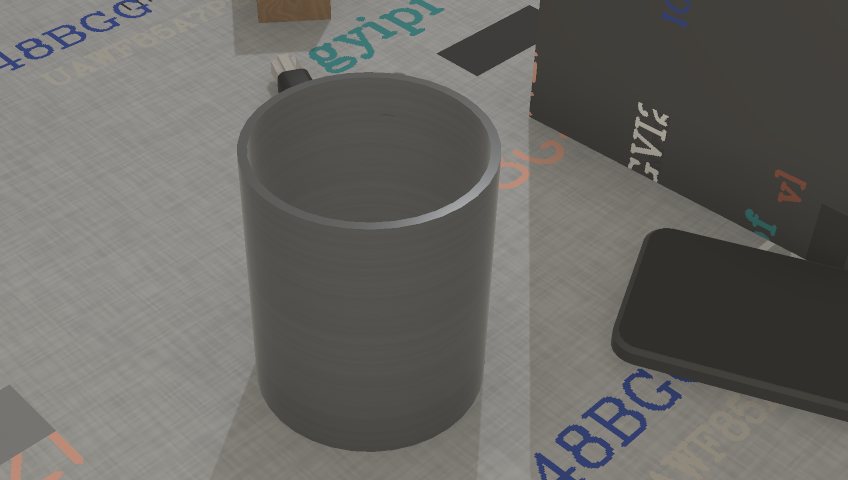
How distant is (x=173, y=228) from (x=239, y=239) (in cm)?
2.7

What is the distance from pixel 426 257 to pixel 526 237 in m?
0.14

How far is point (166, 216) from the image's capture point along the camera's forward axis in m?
0.49

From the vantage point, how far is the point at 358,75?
39.6 cm

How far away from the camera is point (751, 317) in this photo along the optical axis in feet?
1.44

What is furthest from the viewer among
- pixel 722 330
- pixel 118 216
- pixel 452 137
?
pixel 118 216

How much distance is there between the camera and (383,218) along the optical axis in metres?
0.43

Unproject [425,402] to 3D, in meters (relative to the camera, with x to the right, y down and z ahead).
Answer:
(0.000, 0.051, 0.391)

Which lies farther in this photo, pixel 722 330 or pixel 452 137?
pixel 722 330

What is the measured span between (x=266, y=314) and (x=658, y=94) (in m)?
0.19

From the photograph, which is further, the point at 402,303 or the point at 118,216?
the point at 118,216

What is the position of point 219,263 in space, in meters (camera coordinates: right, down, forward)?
(-0.076, 0.009, 0.466)

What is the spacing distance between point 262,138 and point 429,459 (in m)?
0.11

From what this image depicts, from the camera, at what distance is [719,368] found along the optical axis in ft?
1.38

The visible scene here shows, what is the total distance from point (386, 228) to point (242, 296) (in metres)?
0.13

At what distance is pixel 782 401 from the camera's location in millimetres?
417

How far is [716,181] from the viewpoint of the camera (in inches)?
19.18

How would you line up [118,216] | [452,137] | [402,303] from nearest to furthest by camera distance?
[402,303] < [452,137] < [118,216]

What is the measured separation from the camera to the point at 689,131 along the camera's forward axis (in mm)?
485

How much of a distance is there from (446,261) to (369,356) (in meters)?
0.04

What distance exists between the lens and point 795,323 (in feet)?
1.44

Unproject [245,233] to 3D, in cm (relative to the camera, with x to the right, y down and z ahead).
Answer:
(-5.4, -0.2, 37.6)
